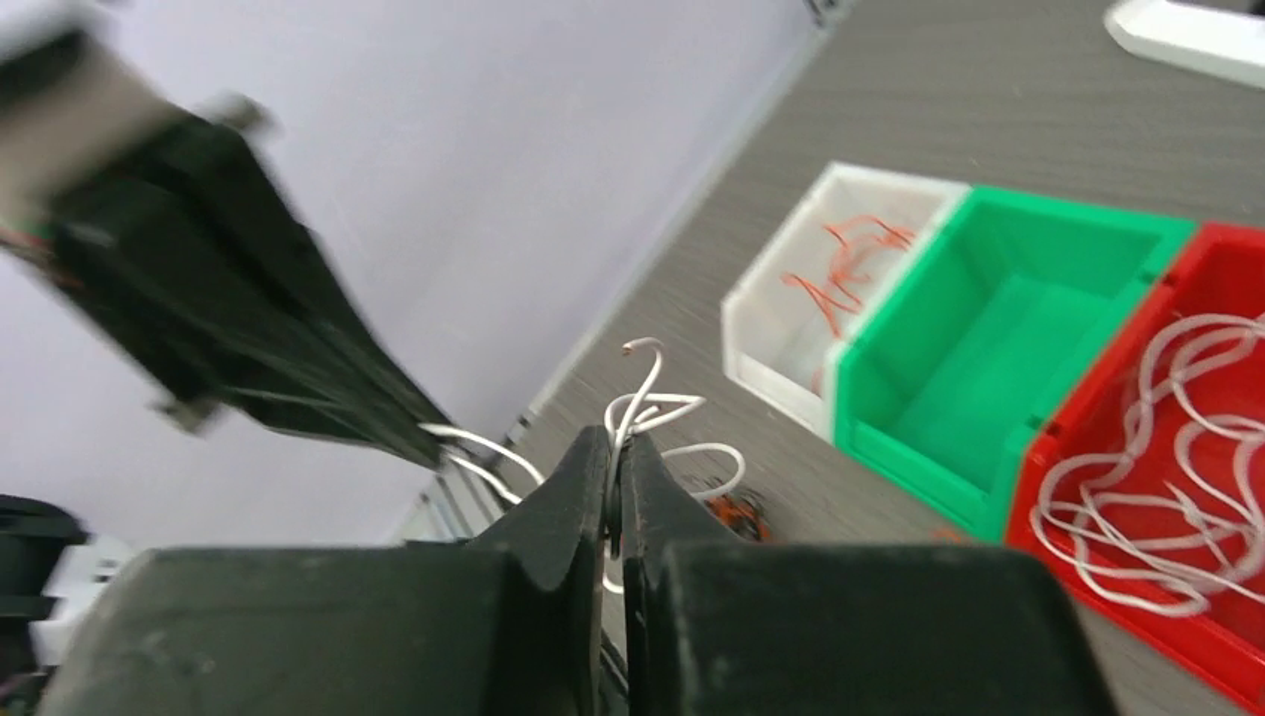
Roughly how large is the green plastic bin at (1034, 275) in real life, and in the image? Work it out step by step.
Physical size ≈ 18.3 cm
Edge pixels: (898, 484), (1076, 203)
Size in the image = sqrt((1076 - 898)^2 + (484 - 203)^2) = 333 px
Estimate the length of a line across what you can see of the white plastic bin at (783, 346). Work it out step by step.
Physical size ≈ 18.4 cm
Edge pixels: (762, 397), (887, 171)
Size in the image = sqrt((887 - 762)^2 + (397 - 171)^2) = 258 px
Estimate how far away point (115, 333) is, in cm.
19.4
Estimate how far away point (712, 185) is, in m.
0.74
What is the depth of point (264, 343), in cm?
19.7
